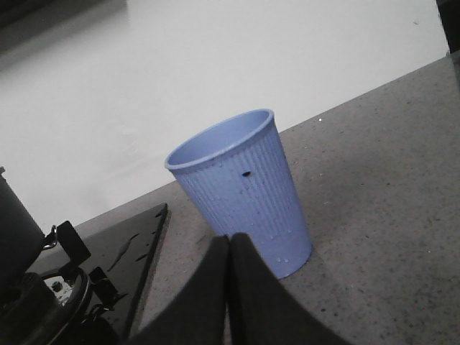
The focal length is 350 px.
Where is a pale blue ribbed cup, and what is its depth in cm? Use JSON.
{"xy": [232, 169], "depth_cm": 20.7}
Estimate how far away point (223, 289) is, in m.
0.08
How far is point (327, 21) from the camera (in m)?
0.53
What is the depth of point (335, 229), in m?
0.27
